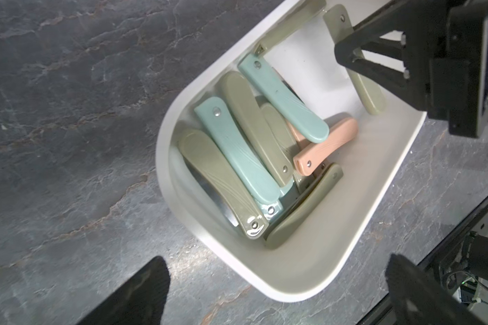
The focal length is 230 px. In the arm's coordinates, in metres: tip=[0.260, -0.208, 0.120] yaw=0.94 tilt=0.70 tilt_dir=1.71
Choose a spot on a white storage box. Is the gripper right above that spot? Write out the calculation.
White storage box: at (289, 272)
Going straight down, the gripper lands at: (207, 201)
Gap right in the image ≈ 0.051 m
Gap up in the image ≈ -0.048 m
Image right, in the arm's axes = (cos(yaw), sin(yaw)) = (cos(0.94), sin(0.94)) = (0.590, 0.808)
Image up, in the arm's axes = (-sin(yaw), cos(yaw)) = (-0.808, 0.590)
Move = gap right × image right + gap up × image up = 0.051 × (0.590, 0.808) + (-0.048) × (-0.808, 0.590) = (0.069, 0.013) m
Target = tip + move = (0.260, -0.208) + (0.069, 0.013) = (0.329, -0.195) m
Distance to move = √(0.069² + 0.013²) = 0.070 m
Lined up (within 0.02 m)? 0.070 ≥ 0.02, so no
